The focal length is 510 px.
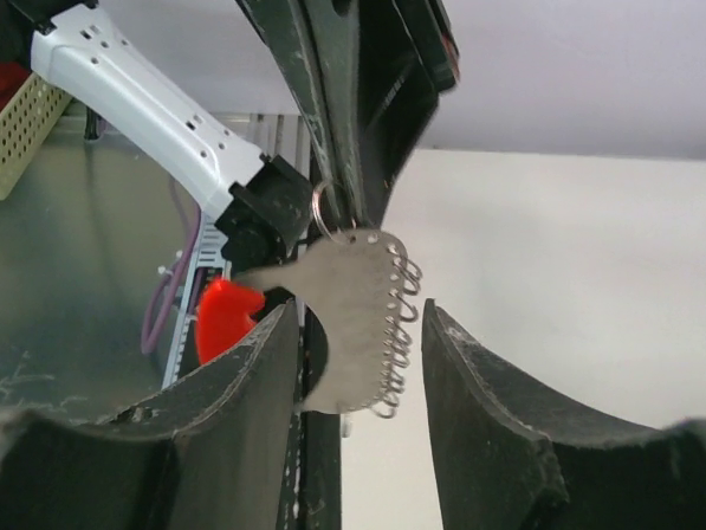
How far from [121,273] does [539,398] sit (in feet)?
1.800

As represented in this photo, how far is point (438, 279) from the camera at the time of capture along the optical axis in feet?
1.913

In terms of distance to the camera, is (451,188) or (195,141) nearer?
(195,141)

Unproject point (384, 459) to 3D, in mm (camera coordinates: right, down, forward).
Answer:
(28, 172, 451)

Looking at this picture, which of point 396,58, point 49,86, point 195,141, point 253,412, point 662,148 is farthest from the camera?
point 662,148

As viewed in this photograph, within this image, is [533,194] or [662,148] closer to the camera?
[533,194]

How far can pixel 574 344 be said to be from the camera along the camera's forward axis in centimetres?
53.7

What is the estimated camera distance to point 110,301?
0.531m

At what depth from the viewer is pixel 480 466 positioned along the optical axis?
0.241 ft

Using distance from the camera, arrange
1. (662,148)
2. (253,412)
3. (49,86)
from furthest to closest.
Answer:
(662,148) > (49,86) > (253,412)

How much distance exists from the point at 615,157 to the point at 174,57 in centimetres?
65.1

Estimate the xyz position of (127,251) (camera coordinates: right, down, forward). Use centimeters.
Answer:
(-25.2, -1.5, 57.4)

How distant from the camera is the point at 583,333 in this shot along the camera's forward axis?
0.547m

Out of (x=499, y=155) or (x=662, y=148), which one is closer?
(x=499, y=155)

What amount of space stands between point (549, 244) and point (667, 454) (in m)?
0.634

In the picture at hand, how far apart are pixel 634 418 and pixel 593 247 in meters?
0.222

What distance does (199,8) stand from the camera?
0.641 m

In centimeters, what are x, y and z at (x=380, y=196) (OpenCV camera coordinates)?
(1.0, -2.5, 18.9)

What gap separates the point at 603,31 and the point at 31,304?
0.768m

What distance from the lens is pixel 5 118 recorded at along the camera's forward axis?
0.590 meters

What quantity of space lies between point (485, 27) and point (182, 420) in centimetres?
71.1

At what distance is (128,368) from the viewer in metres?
0.484

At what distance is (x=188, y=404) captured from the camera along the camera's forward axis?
0.261ft
